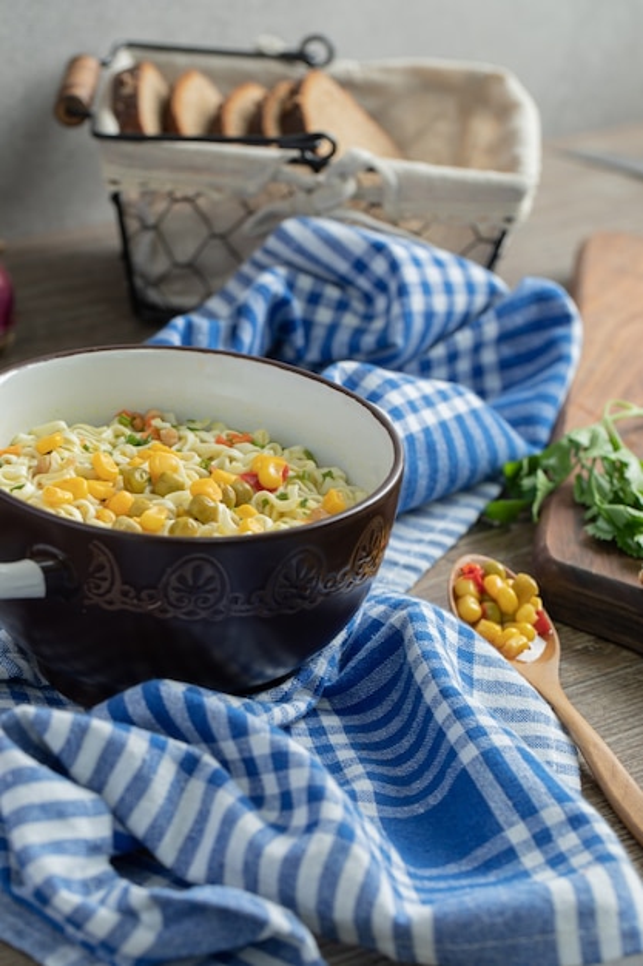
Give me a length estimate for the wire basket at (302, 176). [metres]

0.27

